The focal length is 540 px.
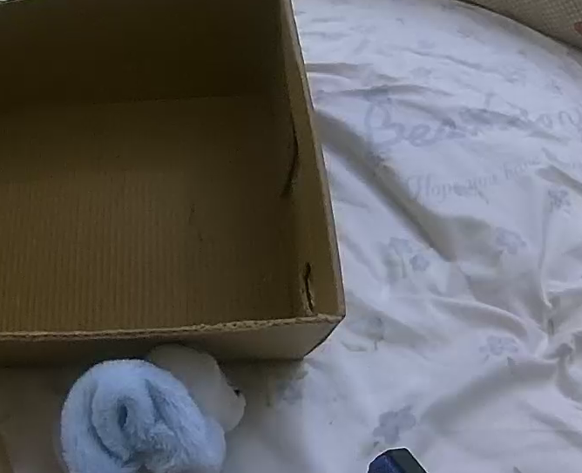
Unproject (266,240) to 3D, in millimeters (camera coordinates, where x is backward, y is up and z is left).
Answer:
(-312, -3, 14)

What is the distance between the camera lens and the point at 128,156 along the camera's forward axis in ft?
1.070

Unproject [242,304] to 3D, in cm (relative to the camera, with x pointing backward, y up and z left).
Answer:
(-29.3, -3.7, 2.6)

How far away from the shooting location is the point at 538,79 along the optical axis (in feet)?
1.670

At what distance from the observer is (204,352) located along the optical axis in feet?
0.726

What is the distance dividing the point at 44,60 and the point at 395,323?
0.258m

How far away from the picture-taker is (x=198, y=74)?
328 millimetres

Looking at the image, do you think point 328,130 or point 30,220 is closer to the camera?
point 30,220

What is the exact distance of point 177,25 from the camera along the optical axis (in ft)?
0.936

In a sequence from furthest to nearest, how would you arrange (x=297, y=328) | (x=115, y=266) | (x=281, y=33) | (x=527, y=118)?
(x=527, y=118) > (x=115, y=266) > (x=281, y=33) > (x=297, y=328)

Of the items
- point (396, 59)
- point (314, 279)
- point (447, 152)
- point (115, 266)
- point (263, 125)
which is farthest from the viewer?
point (396, 59)

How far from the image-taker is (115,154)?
0.326 metres

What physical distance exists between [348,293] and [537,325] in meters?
0.120

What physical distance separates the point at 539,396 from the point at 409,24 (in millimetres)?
432

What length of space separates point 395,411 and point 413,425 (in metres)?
0.012

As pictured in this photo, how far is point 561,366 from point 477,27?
1.452ft

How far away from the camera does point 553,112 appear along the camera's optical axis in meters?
0.460

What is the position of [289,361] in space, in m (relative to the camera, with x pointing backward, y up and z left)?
(-0.280, -0.066, 0.000)

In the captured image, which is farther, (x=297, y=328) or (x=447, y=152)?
(x=447, y=152)

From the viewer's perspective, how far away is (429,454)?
9.69 inches

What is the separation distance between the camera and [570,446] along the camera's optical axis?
249mm

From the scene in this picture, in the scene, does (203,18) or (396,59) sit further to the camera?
(396,59)

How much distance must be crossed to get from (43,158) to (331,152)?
206 mm
